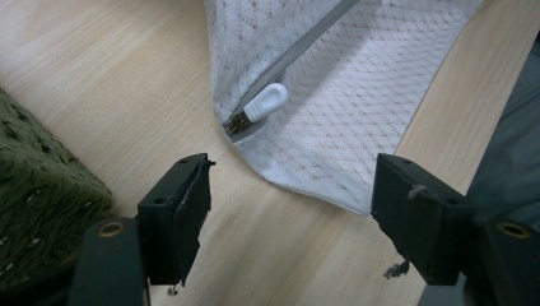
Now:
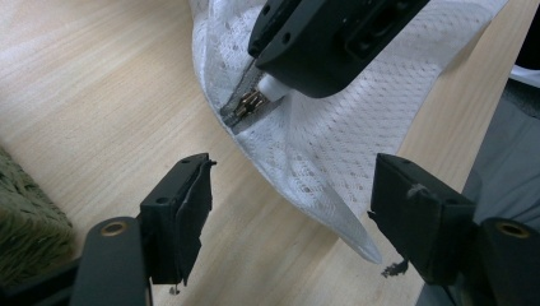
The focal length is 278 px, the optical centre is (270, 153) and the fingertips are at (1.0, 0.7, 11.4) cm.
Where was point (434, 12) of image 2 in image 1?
out of view
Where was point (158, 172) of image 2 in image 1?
[183, 143]
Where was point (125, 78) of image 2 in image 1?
[145, 56]
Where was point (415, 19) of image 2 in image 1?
out of view
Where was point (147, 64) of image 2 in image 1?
[164, 41]
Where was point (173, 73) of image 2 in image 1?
[190, 48]
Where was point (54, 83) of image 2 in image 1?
[81, 66]
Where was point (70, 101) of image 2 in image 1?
[98, 82]
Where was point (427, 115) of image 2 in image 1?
[449, 71]
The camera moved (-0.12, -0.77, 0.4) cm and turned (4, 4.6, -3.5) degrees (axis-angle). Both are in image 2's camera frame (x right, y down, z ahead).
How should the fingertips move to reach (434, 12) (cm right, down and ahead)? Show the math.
Same point in image 1: out of view, so can't triangulate
Depth ≈ 20.2 cm
Right of the camera ≈ 12.1 cm
Down from the camera ≈ -10.4 cm
From the fingertips = (right, down, depth) - fingertips = (12.1, -10.4, 20.2) - (1.0, 0.7, 11.4) = (11.1, -11.1, 8.8) cm
Between the fingers? no
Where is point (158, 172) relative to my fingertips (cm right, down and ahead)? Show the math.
Same point in image 1: (183, 143)
Lens distortion: small
Without the rotation = (183, 143) rotated by (-4, -4.6, 3.5) degrees = (158, 156)
Disparity in y = 156 - 172 = -16 px
Pixels from centre = 156 - 153 = 3 px
Depth = (focal length · move down - pixels from centre · move ahead) / disparity = (278 · (-0.77) - 3 · 0.4) / (-16) = (-214.06 - 1.2) / (-16) = -215.26 / (-16) = 13.5 cm
Right of the camera = (x - centre x) · depth / focal length = (158 - 270) · 13.5 / 278 = -5.4 cm
Down from the camera = (y - centre y) · depth / focal length = (172 - 153) · 13.5 / 278 = 0.9 cm
From the fingertips = (right, down, depth) - fingertips = (-5.4, 0.9, 13.5) - (1.0, 0.7, 11.4) = (-6.4, 0.2, 2.1) cm
Between the fingers? no
